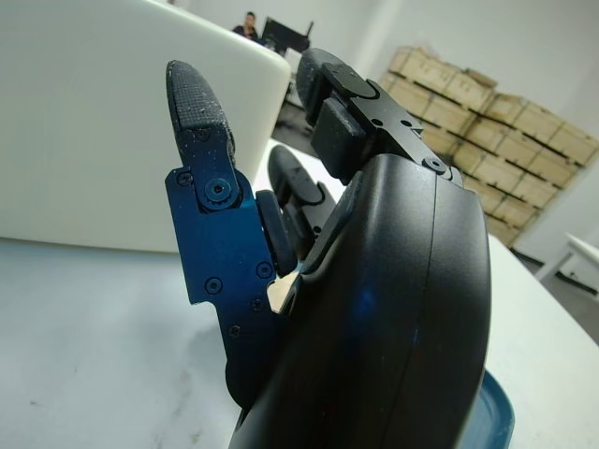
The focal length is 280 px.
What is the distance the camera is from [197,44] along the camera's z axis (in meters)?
0.15

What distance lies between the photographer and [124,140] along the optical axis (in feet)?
0.57

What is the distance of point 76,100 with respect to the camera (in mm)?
156

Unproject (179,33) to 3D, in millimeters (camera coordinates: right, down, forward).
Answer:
(-59, -100, 149)

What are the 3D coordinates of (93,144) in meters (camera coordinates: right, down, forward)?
(-0.121, -0.046, 0.172)

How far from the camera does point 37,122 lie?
0.513 feet

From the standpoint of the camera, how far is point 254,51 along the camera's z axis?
6.55 inches

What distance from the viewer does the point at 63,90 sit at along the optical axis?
15.1cm

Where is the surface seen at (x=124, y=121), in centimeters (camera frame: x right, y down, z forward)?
(-10.0, -5.9, 16.9)

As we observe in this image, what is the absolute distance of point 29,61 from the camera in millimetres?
139

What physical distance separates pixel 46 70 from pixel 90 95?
2.2 cm

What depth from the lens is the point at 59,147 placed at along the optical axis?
0.549ft

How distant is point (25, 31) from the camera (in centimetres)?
13.2
